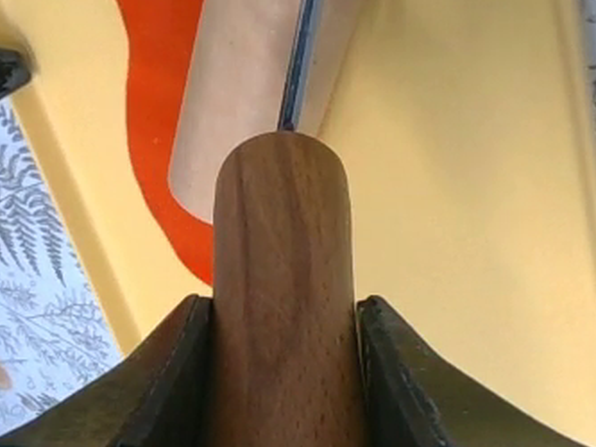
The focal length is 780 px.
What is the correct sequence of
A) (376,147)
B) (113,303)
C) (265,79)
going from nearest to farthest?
(265,79), (376,147), (113,303)

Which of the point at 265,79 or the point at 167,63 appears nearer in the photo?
the point at 265,79

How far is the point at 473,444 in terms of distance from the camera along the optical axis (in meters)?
0.08

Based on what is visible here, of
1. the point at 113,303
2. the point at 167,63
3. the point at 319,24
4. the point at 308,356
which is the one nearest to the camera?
the point at 308,356

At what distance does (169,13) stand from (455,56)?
0.10 metres

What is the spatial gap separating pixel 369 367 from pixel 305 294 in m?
0.02

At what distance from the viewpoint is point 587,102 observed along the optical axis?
0.639ft

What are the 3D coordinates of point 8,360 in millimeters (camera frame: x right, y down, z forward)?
(-171, 81, 454)

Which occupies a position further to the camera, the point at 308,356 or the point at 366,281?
the point at 366,281

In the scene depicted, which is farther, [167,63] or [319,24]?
[167,63]

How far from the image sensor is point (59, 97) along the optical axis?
31.0cm

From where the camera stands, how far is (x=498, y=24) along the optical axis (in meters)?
0.20

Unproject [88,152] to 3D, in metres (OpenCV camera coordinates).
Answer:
(-0.086, -0.029, 0.317)

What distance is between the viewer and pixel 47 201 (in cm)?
35.0

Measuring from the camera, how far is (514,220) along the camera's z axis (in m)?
0.22

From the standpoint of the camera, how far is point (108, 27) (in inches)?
10.81

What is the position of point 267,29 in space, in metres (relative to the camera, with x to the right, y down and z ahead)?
(-0.007, -0.046, 0.182)

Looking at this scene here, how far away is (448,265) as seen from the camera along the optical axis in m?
0.24

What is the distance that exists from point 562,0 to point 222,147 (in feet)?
0.30

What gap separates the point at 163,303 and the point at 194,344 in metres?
0.22

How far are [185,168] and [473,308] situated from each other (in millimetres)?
101

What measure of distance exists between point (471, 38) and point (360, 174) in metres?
0.06

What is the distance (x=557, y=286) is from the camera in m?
0.23
